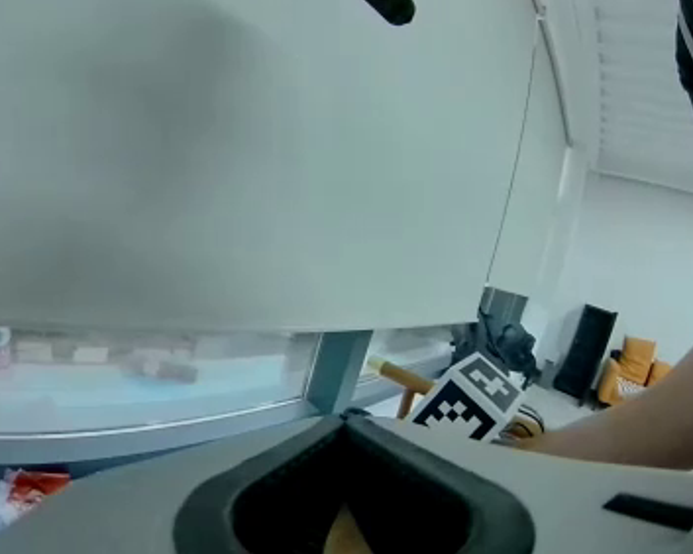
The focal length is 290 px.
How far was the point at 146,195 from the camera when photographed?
333mm

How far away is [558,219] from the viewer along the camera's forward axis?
278.2 cm

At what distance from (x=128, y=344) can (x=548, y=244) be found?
3.46 meters

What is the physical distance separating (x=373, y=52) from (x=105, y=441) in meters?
0.99

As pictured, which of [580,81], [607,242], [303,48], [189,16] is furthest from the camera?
[607,242]

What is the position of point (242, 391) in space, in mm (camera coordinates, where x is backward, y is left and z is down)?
(-828, 312, 347)

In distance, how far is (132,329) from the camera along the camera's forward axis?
0.35 metres

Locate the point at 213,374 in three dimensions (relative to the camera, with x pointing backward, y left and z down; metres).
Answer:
(-0.800, 0.391, 0.287)

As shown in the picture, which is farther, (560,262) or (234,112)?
(560,262)

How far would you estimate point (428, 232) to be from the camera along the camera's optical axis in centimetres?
85.0

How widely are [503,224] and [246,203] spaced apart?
1.35m

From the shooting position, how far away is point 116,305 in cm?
33.5

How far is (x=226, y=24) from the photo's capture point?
33.1cm

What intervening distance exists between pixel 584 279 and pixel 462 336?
9.502 ft

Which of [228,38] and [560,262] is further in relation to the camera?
[560,262]

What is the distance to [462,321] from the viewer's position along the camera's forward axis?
4.101ft

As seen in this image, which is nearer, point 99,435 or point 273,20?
point 273,20

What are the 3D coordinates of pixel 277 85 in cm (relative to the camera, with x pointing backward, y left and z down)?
(-41.6, 10.9, -30.6)

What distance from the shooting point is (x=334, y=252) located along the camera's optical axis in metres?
0.60

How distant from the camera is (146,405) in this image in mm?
620

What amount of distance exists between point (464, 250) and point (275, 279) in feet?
2.65

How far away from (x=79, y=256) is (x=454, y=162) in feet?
3.10

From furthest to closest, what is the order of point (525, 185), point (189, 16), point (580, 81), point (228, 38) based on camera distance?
point (580, 81) > point (525, 185) > point (228, 38) > point (189, 16)
